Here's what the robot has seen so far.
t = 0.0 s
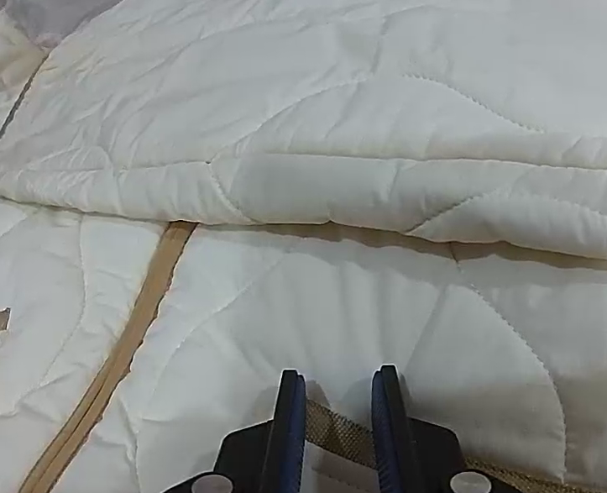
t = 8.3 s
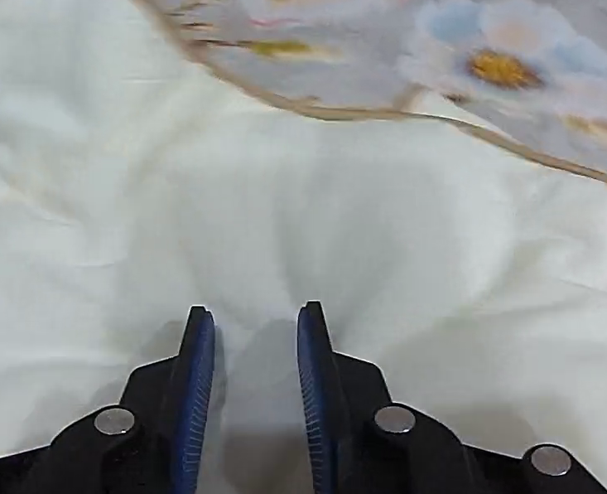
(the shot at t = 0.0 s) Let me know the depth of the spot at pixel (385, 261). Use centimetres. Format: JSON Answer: {"answer_cm": 12.7}
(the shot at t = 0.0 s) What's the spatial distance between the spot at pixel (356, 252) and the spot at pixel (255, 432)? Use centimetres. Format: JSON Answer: {"answer_cm": 5.6}
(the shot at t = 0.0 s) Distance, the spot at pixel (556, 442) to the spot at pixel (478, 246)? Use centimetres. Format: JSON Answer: {"answer_cm": 4.9}
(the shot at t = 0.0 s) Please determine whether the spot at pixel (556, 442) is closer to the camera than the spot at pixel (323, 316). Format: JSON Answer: {"answer": true}
